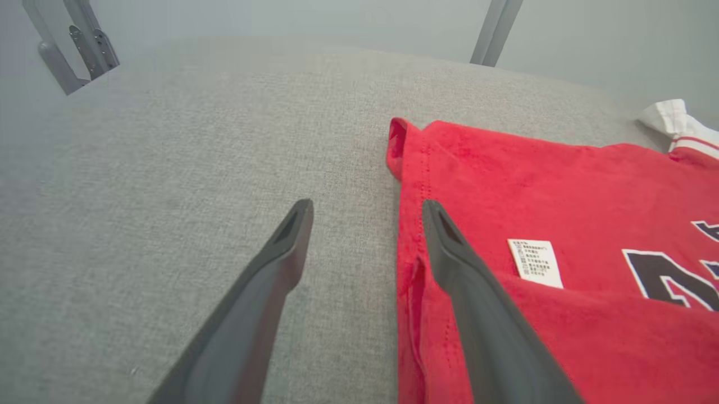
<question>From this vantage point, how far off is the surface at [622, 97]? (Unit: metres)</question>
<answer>0.339</answer>
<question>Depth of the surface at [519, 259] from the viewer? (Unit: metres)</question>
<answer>0.155</answer>
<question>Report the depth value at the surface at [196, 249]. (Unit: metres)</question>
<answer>0.146</answer>
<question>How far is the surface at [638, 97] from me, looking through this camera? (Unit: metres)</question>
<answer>0.352</answer>
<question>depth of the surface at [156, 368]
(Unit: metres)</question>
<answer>0.113</answer>
